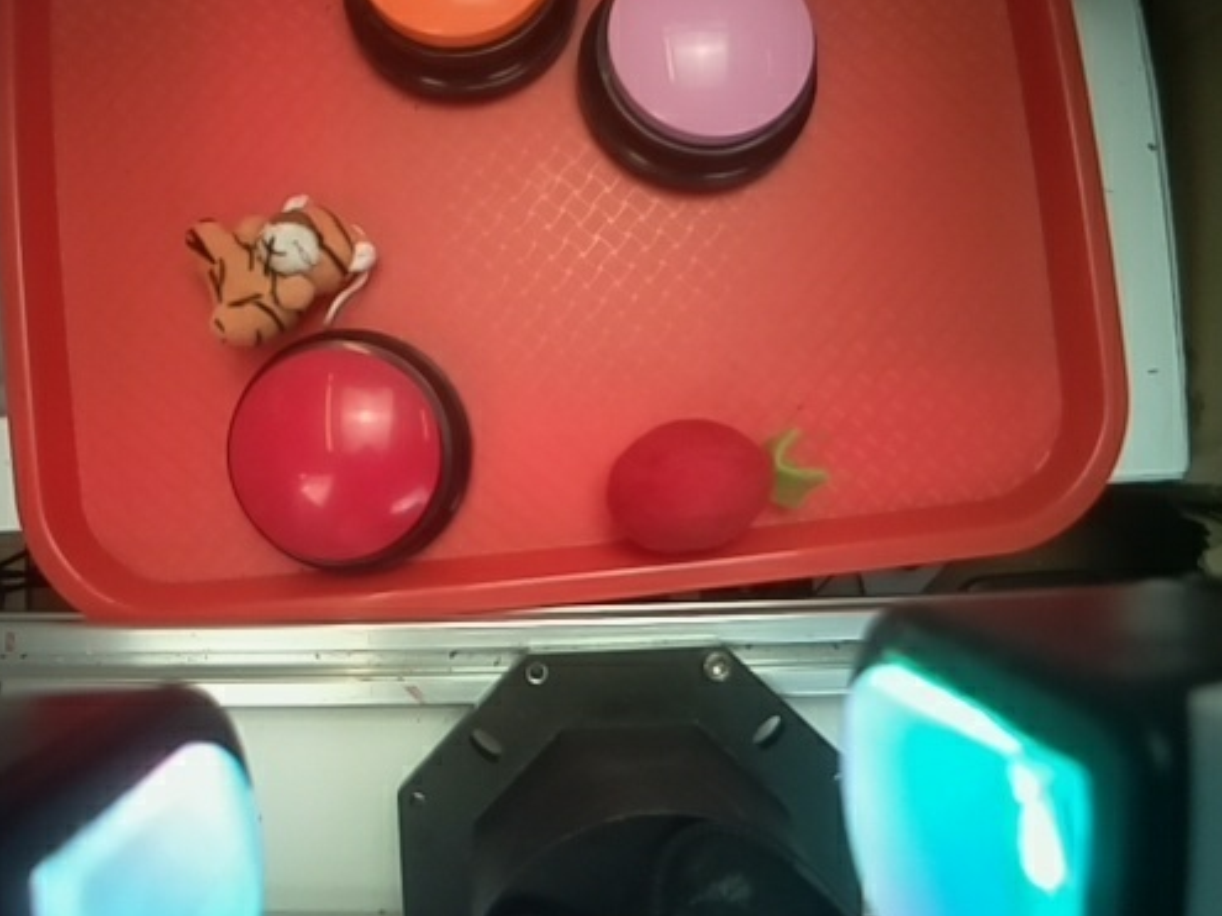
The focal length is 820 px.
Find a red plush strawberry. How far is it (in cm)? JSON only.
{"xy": [694, 485], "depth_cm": 26.0}
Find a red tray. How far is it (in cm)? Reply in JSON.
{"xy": [922, 282], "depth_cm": 29.7}
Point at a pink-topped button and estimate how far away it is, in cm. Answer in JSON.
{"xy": [704, 55], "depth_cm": 26.4}
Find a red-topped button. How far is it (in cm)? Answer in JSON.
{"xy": [346, 448], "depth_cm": 25.7}
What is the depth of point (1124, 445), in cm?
30.3
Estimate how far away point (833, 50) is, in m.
0.30
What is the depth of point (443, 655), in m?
0.28
